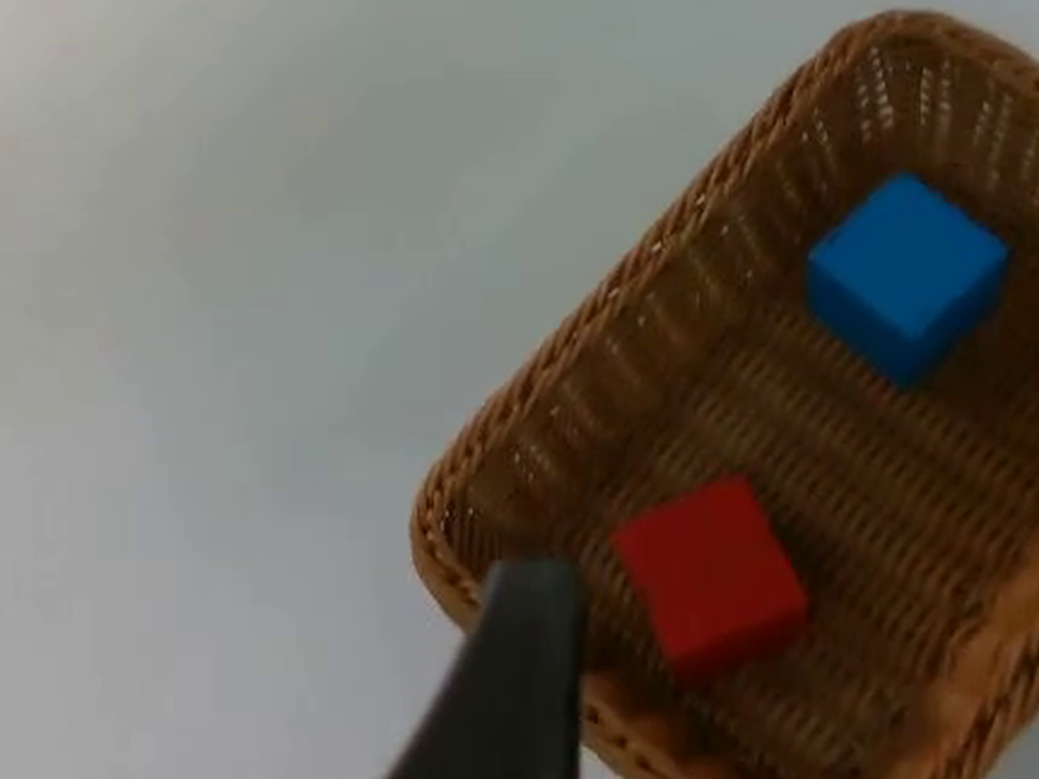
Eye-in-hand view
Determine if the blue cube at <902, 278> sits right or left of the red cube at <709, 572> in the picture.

Right

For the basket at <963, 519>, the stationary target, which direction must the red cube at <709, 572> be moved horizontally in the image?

Right

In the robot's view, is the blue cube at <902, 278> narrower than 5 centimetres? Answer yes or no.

No

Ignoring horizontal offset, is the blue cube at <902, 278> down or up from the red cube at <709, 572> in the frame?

Up

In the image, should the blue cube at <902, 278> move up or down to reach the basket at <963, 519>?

Down

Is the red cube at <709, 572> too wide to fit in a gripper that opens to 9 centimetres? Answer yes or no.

No

